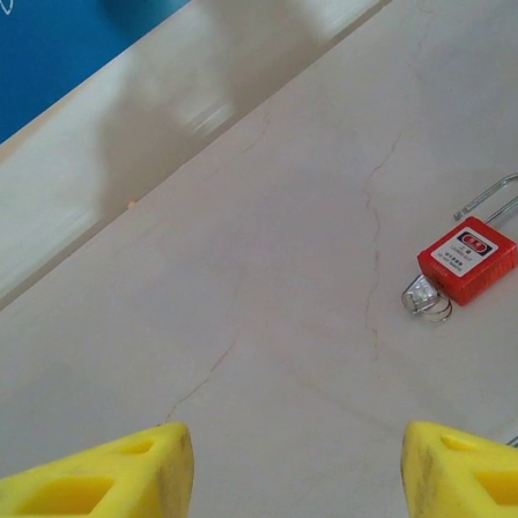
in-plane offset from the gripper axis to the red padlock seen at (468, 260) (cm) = 10 right / 4 down
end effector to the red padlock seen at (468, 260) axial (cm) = 18
